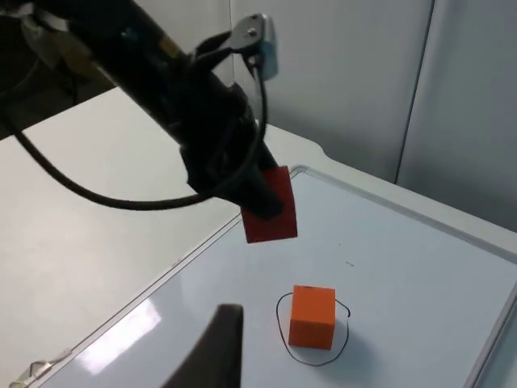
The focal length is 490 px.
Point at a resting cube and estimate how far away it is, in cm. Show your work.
Location: (313, 309)
Edge pixels: (310, 346), (316, 287)
Size in the image = sqrt((316 - 310)^2 + (346 - 287)^2) = 59 px
Actual size: about 6.8 cm
Distance = focal length * actual size / size in the image = 490 * 6.8 / 59 = 56.5 cm
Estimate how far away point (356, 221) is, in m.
0.74
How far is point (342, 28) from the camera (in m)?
0.80
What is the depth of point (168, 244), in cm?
71.2
